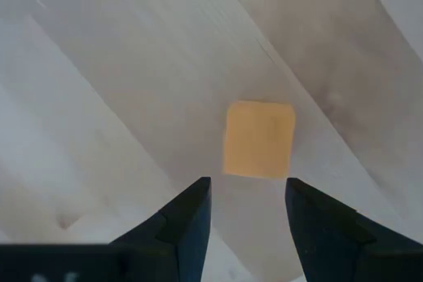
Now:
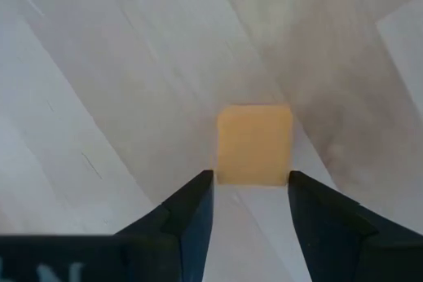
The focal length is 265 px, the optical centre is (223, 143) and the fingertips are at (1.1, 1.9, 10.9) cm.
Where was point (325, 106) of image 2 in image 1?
[320, 56]
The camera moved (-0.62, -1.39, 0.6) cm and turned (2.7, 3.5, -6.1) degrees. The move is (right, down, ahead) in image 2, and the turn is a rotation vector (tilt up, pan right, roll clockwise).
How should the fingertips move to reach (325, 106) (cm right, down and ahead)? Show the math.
In image 1: (320, 56)
Lens distortion: small
With the camera's turn undone = (320, 56) rotated by (-2.7, -3.5, 6.1) degrees = (309, 81)
Disparity in y = 81 - 106 = -25 px
Pixels from centre = 81 - 143 = -62 px
Depth = (focal length * move down - pixels from centre * move ahead) / disparity = (265 * (-1.39) - (-62) * 0.6) / (-25) = (-368.35 - (-37.2)) / (-25) = -331.15 / (-25) = 13.2 cm
Right of the camera = (x - centre x) * depth / focal length = (325 - 223) * 13.2 / 265 = 5.1 cm
Down from the camera = (y - centre y) * depth / focal length = (106 - 143) * 13.2 / 265 = -1.8 cm
Offset = (right, down, depth) - fingertips = (5.1, -1.8, 13.2) - (1.1, 1.9, 10.9) = (4.0, -3.7, 2.3) cm
Between the fingers? no
